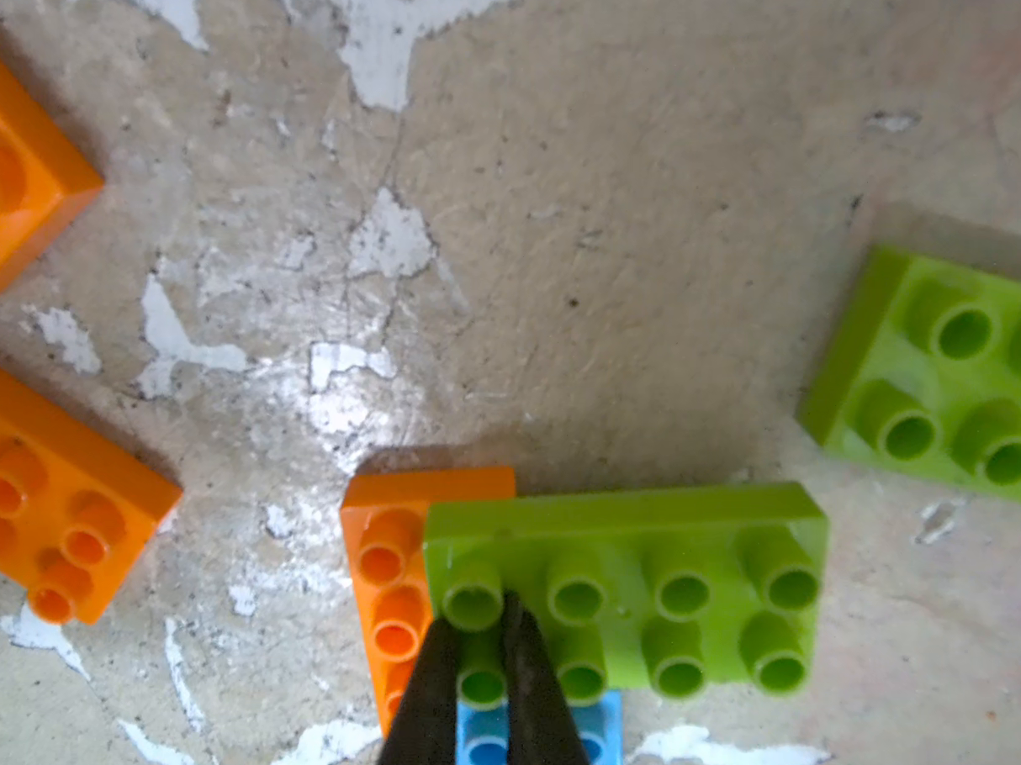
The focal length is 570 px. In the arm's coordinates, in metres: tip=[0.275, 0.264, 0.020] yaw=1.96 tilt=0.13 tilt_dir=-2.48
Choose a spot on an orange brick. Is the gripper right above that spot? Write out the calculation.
Orange brick: pixel (385, 575)
Going straight down, the gripper lands at: (480, 649)
Error right in the picture ≈ -0.017 m
Error up in the picture ≈ 0.007 m
Picture right, in the arm's axes = (cos(yaw), sin(yaw)) = (cos(1.96), sin(1.96)) = (-0.379, 0.925)
Picture up, in the arm's axes = (-sin(yaw), cos(yaw)) = (-0.925, -0.379)
Move = error right × picture right + error up × picture up = -0.017 × (-0.379, 0.925) + 0.007 × (-0.925, -0.379) = (0.000, -0.018) m
Target = tip + move = (0.275, 0.264) + (0.000, -0.018) = (0.275, 0.246) m
Distance to move = √(0.000² + (-0.018)²) = 0.018 m
Lined up (within 0.02 m)? 0.018 < 0.02, so yes
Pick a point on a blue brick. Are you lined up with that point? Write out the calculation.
Blue brick: pixel (485, 757)
Going straight down, the gripper lands at: (480, 649)
Error right in the picture ≈ 0.001 m
Error up in the picture ≈ -0.024 m
Picture right, in the arm's axes = (cos(yaw), sin(yaw)) = (cos(1.96), sin(1.96)) = (-0.379, 0.925)
Picture up, in the arm's axes = (-sin(yaw), cos(yaw)) = (-0.925, -0.379)
Move = error right × picture right + error up × picture up = 0.001 × (-0.379, 0.925) + (-0.024) × (-0.925, -0.379) = (0.022, 0.010) m
Target = tip + move = (0.275, 0.264) + (0.022, 0.010) = (0.297, 0.274) m
Distance to move = √(0.022² + 0.010²) = 0.024 m
Lined up (within 0.02 m)? 0.024 ≥ 0.02, so no
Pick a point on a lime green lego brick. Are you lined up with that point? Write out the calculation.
Lime green lego brick: pixel (633, 591)
Going straight down, the gripper lands at: (480, 649)
Error right in the picture ≈ 0.025 m
Error up in the picture ≈ 0.010 m
Picture right, in the arm's axes = (cos(yaw), sin(yaw)) = (cos(1.96), sin(1.96)) = (-0.379, 0.925)
Picture up, in the arm's axes = (-sin(yaw), cos(yaw)) = (-0.925, -0.379)
Move = error right × picture right + error up × picture up = 0.025 × (-0.379, 0.925) + 0.010 × (-0.925, -0.379) = (-0.019, 0.019) m
Target = tip + move = (0.275, 0.264) + (-0.019, 0.019) = (0.256, 0.283) m
Distance to move = √((-0.019)² + 0.019²) = 0.027 m
Lined up (within 0.02 m)? 0.027 ≥ 0.02, so no
